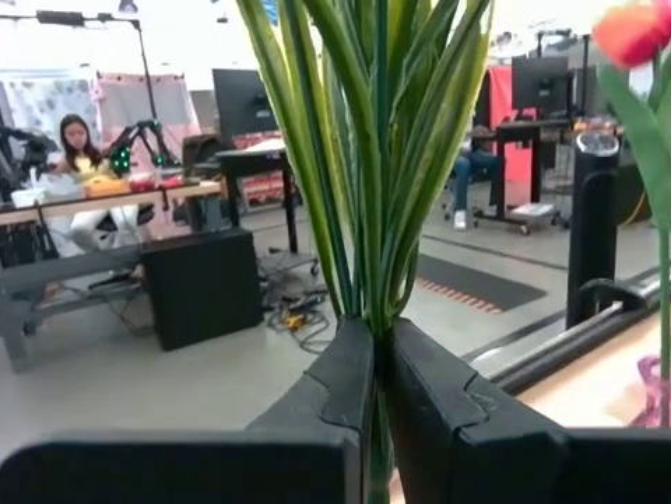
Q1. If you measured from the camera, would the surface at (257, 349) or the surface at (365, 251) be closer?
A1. The surface at (365, 251) is closer to the camera.

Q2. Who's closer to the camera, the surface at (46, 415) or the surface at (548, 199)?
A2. It's the surface at (46, 415).

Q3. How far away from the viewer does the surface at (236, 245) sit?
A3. Somewhere near 2.58 m.

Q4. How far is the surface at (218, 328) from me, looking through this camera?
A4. About 2.61 m from the camera.

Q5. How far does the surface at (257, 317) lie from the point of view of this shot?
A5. Around 2.74 m.

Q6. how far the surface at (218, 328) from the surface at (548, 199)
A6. About 3.51 m, straight-line.

